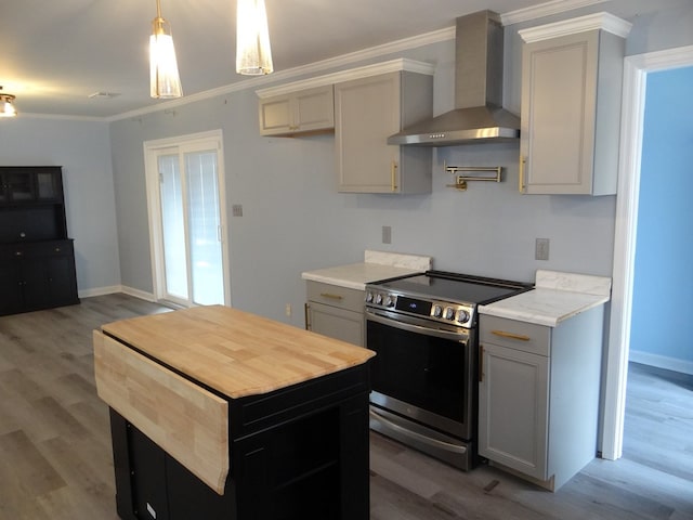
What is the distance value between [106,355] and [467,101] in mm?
2393

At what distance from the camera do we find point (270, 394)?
168cm

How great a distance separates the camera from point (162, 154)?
6703mm

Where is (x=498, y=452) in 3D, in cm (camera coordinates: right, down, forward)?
(80, 101, 284)

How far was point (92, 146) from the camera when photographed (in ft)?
24.4

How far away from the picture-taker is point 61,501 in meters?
2.77

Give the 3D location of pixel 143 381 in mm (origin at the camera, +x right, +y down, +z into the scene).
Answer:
(-755, 453, 2016)

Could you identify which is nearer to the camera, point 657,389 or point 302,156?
point 657,389

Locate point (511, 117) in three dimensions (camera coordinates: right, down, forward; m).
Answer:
(0.94, -0.81, 3.08)

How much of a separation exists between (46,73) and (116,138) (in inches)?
119

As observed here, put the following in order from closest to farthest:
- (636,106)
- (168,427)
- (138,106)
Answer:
1. (168,427)
2. (636,106)
3. (138,106)

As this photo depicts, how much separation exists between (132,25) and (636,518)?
377 cm

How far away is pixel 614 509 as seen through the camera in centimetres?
260

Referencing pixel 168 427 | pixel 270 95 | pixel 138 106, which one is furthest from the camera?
pixel 138 106

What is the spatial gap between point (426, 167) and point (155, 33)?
212 centimetres

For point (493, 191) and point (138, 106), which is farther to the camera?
point (138, 106)

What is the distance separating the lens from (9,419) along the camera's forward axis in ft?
12.2

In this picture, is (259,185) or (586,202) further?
(259,185)

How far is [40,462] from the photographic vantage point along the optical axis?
3.16 metres

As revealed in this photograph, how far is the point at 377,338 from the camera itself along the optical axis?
3312 mm

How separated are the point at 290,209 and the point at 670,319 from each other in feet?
10.7

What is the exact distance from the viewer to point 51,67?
14.1ft

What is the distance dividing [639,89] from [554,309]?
1.22 meters
